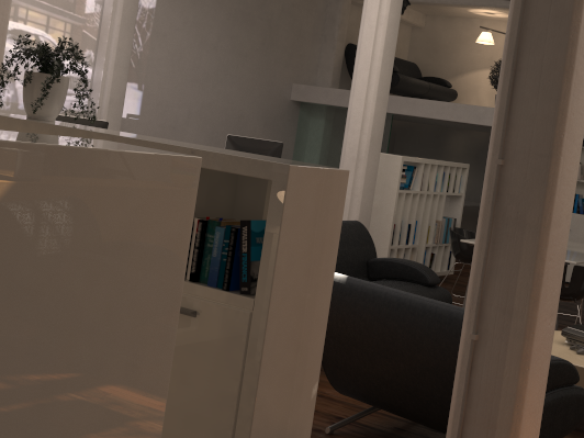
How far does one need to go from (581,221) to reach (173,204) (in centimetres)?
1445

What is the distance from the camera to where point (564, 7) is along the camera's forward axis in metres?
4.95

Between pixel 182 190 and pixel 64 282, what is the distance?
64cm

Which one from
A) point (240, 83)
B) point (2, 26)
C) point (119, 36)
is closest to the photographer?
point (2, 26)

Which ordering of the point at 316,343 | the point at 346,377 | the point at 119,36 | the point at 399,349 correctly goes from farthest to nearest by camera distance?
the point at 119,36
the point at 346,377
the point at 399,349
the point at 316,343

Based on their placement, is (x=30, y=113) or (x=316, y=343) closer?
(x=316, y=343)

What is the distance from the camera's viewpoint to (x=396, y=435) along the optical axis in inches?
280

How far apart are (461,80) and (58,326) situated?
20679 mm

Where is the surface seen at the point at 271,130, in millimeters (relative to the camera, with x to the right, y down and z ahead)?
(-409, -1809, 19835)

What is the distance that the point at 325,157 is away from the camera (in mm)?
20167

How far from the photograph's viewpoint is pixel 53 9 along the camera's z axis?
14734 mm

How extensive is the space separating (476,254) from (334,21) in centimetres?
1600

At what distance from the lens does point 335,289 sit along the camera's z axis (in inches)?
261

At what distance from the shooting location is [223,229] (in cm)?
472

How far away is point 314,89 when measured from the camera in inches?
781

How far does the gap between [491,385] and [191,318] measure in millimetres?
1645

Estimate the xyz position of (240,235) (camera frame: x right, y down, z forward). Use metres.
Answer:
(-0.24, 0.08, 4.67)

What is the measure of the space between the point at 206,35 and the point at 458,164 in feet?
17.9

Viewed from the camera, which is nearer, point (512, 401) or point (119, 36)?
point (512, 401)

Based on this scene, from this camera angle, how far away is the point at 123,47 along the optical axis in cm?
1556

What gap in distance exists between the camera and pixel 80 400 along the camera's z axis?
143 inches

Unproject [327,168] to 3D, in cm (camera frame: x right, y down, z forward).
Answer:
(17, -25, 475)

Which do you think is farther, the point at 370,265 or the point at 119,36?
the point at 119,36
